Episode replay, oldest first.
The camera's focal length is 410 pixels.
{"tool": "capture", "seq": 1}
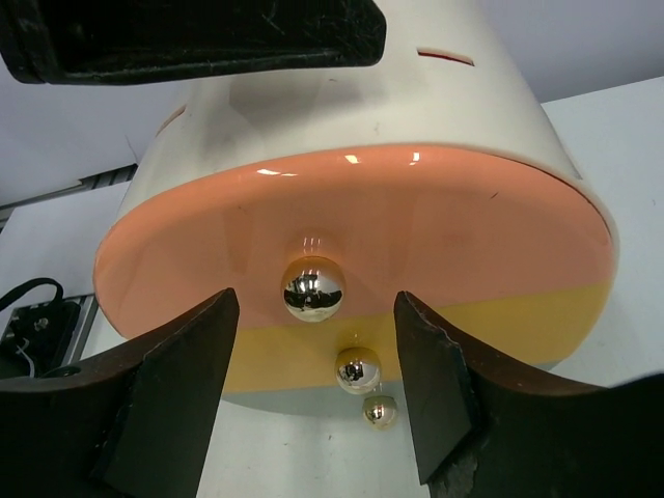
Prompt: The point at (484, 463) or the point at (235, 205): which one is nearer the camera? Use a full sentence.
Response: Of the two, the point at (484, 463) and the point at (235, 205), the one nearest the camera is the point at (484, 463).

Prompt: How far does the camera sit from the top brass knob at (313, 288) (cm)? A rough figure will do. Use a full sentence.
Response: The range from the camera to the top brass knob at (313, 288) is 13 centimetres.

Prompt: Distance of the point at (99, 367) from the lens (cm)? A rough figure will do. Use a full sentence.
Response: The z-distance from the camera to the point at (99, 367) is 8 centimetres.

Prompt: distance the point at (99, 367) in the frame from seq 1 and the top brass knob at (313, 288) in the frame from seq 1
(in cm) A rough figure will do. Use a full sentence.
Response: The 3D distance between the point at (99, 367) in the frame from seq 1 and the top brass knob at (313, 288) in the frame from seq 1 comes to 7 centimetres.

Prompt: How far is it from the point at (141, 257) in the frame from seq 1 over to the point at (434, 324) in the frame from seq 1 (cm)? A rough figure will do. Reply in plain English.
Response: Straight-line distance, the point at (141, 257) in the frame from seq 1 to the point at (434, 324) in the frame from seq 1: 10 centimetres.

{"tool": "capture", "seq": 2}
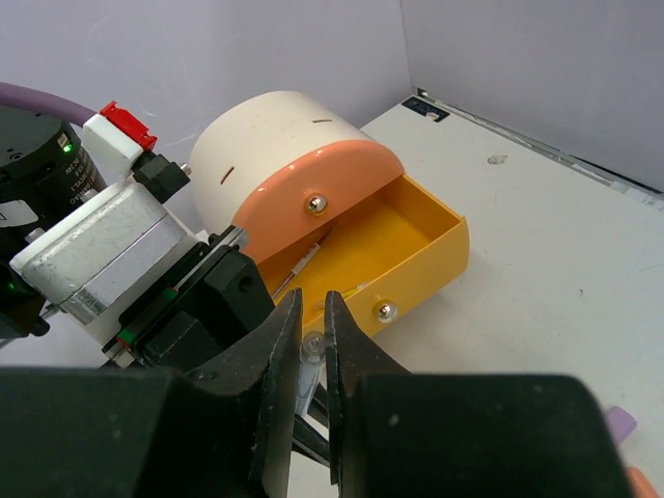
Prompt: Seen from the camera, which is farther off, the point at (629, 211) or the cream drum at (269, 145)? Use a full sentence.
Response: Of the point at (629, 211) and the cream drum at (269, 145), the one farther from the camera is the point at (629, 211).

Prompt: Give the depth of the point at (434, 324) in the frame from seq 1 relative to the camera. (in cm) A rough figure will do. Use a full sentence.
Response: The point at (434, 324) in the frame from seq 1 sits 11 centimetres from the camera.

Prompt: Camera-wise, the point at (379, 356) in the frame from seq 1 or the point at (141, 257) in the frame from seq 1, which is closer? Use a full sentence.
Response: Between the point at (379, 356) in the frame from seq 1 and the point at (141, 257) in the frame from seq 1, the one that comes first in depth is the point at (141, 257) in the frame from seq 1.

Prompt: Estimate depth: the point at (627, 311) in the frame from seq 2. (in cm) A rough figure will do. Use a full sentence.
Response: In camera coordinates, the point at (627, 311) in the frame from seq 2 has a depth of 46 centimetres.

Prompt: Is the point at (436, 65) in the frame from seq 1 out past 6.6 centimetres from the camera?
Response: Yes.

